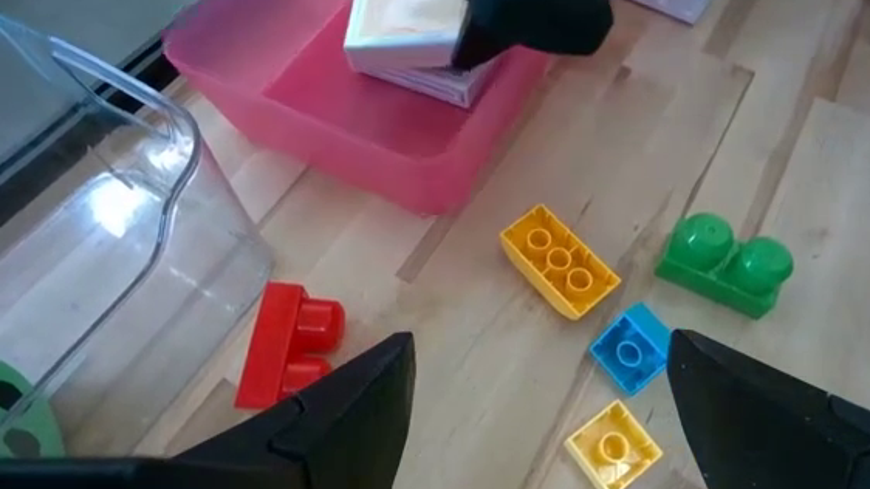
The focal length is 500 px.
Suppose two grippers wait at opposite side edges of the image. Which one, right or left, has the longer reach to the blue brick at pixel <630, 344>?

Left

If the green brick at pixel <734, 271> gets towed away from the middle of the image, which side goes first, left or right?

Right

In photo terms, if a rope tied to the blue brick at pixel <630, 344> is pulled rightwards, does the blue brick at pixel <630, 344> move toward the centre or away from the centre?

Away from the centre

